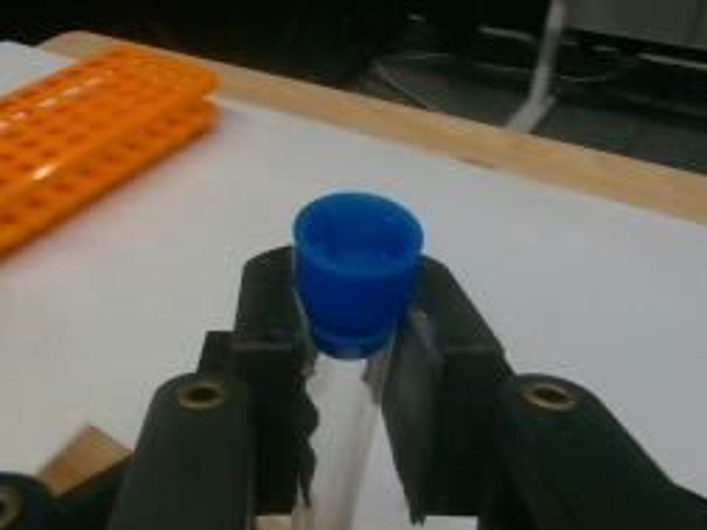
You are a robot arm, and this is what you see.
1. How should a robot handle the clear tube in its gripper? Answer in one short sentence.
It should hold the tube gently and keep it upright so that it doesn't crack or spill.
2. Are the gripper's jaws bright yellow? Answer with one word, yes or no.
No
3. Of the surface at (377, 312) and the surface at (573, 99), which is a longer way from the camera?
The surface at (573, 99).
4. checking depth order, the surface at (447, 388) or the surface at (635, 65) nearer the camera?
The surface at (447, 388).
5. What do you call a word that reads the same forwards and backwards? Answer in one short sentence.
It is called a palindrome.
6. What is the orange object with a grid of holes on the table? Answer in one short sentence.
It is a rack for holding test tubes.
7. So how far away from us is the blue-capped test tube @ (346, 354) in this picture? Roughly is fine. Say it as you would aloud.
Eighty-five millimetres.
